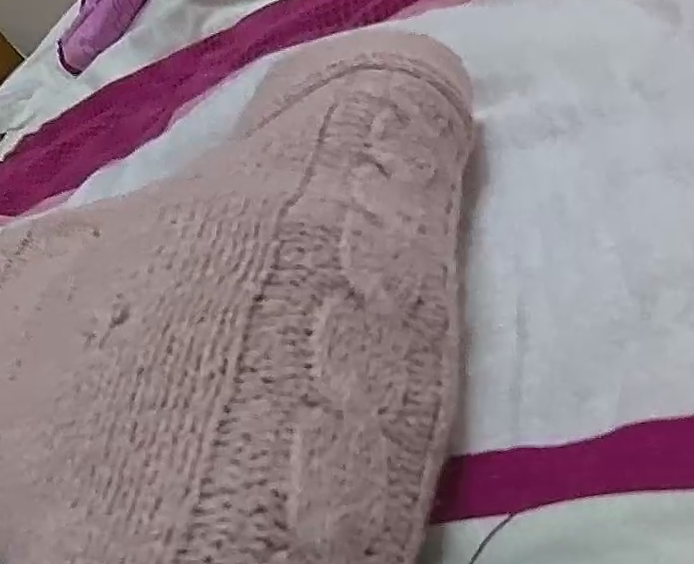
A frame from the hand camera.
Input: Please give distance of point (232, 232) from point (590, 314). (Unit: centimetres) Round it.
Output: ~7 cm
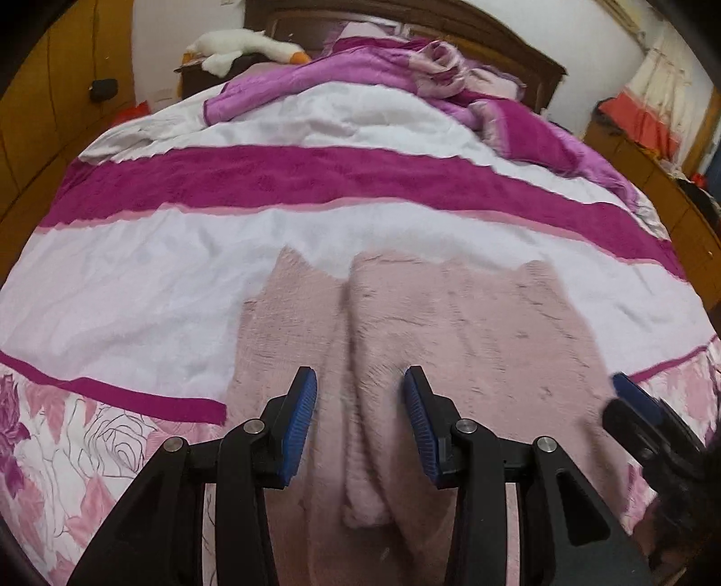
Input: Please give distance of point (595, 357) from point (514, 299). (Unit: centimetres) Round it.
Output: ~8 cm
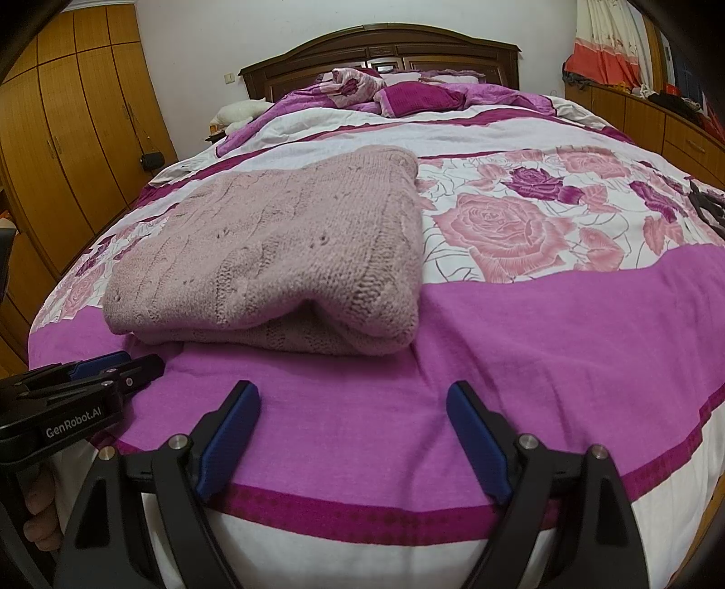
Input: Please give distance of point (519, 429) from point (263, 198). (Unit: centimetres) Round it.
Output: ~21 cm
